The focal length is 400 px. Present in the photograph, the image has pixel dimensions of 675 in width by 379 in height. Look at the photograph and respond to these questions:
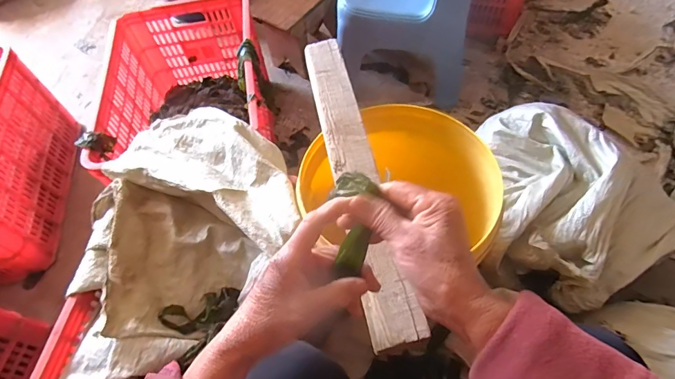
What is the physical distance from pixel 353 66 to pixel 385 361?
785 mm

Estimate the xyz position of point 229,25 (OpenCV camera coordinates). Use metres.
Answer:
(-0.314, -0.477, 1.163)

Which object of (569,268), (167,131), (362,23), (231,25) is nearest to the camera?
(569,268)

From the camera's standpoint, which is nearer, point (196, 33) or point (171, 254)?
point (171, 254)

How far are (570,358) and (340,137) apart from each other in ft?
1.386

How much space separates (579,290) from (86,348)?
82.4 centimetres

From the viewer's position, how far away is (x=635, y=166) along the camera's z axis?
0.856 metres

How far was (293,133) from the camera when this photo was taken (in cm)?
120.4

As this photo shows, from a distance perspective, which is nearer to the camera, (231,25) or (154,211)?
(154,211)

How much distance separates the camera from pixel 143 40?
114.6cm

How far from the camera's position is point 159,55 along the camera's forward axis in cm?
121.1

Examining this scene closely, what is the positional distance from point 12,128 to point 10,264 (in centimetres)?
34.9

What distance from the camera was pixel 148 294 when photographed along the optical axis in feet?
2.145

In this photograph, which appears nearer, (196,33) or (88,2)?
(196,33)

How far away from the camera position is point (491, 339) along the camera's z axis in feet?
0.924

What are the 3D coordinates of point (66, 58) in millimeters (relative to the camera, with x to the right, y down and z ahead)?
(-1042, -504, 1533)

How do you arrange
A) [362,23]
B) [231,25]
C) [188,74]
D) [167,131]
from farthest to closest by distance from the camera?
[188,74], [231,25], [362,23], [167,131]

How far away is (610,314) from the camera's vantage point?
2.562 ft

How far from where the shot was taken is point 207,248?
699 millimetres

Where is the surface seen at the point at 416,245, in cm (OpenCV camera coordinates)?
(6.0, 4.3, 30.2)

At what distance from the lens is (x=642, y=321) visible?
739 millimetres

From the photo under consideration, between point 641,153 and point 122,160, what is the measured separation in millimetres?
1273

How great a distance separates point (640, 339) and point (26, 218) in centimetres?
133.3
